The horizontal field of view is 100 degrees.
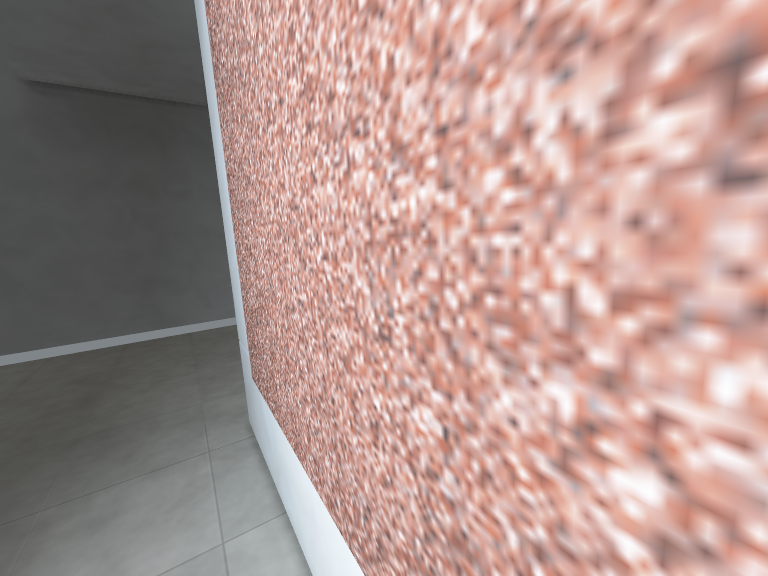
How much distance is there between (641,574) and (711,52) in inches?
9.37

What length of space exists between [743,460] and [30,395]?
364.0cm

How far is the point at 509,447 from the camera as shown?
22.5cm

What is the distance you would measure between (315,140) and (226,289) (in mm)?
4529

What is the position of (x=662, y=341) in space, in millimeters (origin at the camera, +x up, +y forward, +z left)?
(-24, 144, -125)

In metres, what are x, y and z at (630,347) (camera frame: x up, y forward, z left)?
(-0.029, 0.155, -0.119)

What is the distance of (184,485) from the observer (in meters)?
1.40

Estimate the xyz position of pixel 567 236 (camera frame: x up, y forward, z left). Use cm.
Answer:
(2.8, 17.3, -9.9)

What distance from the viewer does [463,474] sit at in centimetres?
27.0

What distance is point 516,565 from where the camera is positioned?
0.767ft

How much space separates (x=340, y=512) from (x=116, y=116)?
487.9 centimetres

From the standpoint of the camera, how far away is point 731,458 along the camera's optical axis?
13.0 centimetres

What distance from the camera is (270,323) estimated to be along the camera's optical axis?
2.739ft

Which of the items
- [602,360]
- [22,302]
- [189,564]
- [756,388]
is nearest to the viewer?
[756,388]

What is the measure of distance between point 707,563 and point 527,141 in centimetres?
21.8

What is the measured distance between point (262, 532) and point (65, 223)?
13.692ft

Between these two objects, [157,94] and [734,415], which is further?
[157,94]

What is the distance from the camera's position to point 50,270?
3.50 m

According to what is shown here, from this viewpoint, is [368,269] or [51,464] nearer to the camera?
[368,269]

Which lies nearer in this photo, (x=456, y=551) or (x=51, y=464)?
(x=456, y=551)

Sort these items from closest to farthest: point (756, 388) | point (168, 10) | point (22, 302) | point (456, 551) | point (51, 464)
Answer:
1. point (756, 388)
2. point (456, 551)
3. point (51, 464)
4. point (168, 10)
5. point (22, 302)

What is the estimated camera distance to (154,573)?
1.03 meters

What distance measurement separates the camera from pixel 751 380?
0.401ft
